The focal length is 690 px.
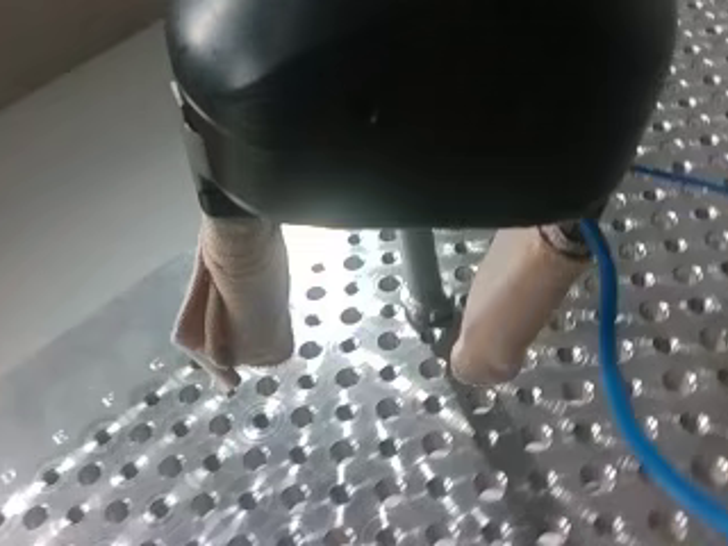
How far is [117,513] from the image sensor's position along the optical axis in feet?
0.69

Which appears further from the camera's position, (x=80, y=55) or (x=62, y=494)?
(x=80, y=55)

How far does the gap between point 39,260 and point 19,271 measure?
0.159ft

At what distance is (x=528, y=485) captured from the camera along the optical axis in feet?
0.62

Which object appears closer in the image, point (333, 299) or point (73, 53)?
point (333, 299)

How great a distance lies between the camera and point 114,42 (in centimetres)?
234.1

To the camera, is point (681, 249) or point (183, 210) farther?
point (183, 210)

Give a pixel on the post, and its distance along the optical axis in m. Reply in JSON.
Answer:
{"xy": [426, 292], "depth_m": 0.234}

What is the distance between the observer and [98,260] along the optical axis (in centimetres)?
148.7

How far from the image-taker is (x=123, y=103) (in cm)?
200.5

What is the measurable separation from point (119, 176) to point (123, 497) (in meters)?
1.62

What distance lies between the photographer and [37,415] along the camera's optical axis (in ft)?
0.81

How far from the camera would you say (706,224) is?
24.8 centimetres

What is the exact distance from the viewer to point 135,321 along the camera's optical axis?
0.898ft

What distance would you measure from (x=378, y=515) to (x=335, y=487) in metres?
0.02

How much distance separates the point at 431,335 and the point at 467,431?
4.1cm

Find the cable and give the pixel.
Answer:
(613, 376)

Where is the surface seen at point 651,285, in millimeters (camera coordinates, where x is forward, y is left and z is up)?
(235, -96, -4)

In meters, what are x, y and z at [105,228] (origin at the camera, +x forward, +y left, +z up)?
(1.566, 0.589, 0.101)
